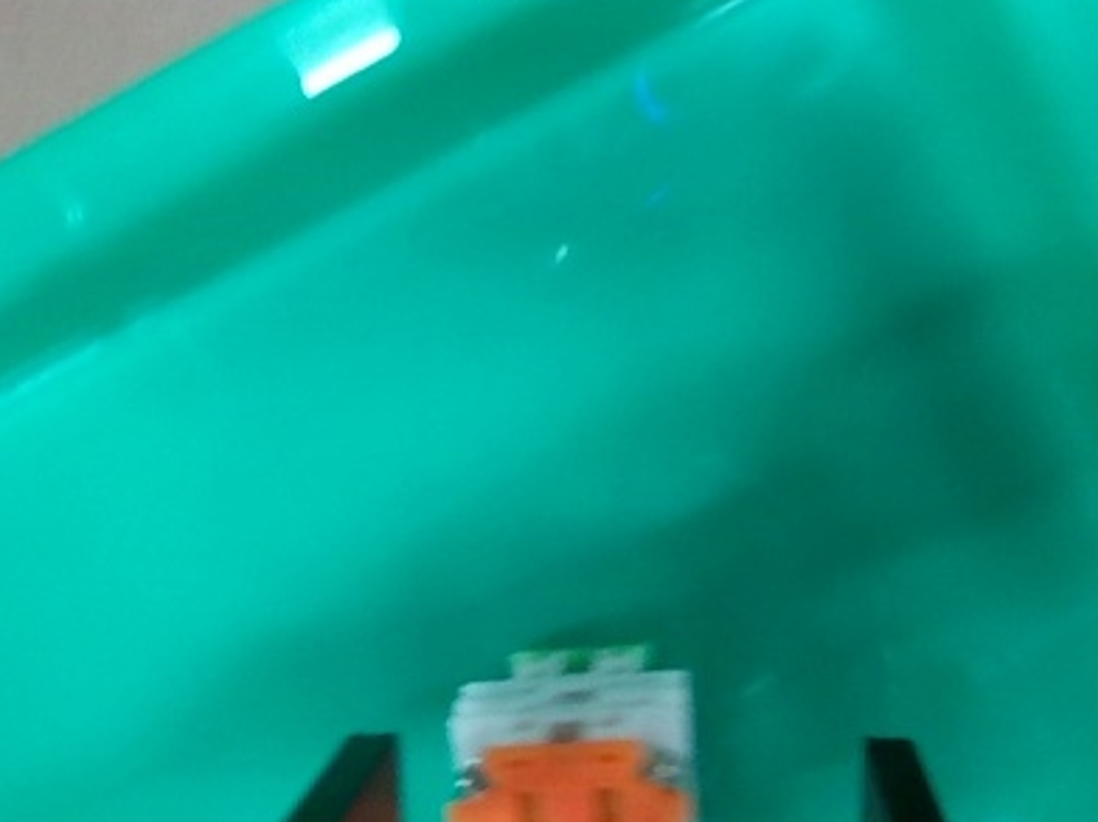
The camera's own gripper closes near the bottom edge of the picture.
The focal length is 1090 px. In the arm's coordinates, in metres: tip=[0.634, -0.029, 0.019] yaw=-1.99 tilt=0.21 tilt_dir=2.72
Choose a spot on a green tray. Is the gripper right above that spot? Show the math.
Green tray: at (700, 256)
Spot straight below the gripper: (631, 785)
Offset right in the image ≈ 0.013 m
Offset up in the image ≈ 0.075 m
Image right, in the arm's axes = (cos(yaw), sin(yaw)) = (cos(-1.99), sin(-1.99)) = (-0.407, -0.913)
Image up, in the arm's axes = (-sin(yaw), cos(yaw)) = (0.913, -0.407)
Move = offset right · image right + offset up · image up = 0.013 · (-0.407, -0.913) + 0.075 · (0.913, -0.407) = (0.063, -0.042) m
Goal = tip + move = (0.634, -0.029) + (0.063, -0.042) = (0.697, -0.071) m
Length of the move = √(0.063² + (-0.042)²) = 0.076 m
Lined up (within 0.02 m)? 0.076 ≥ 0.02, so no
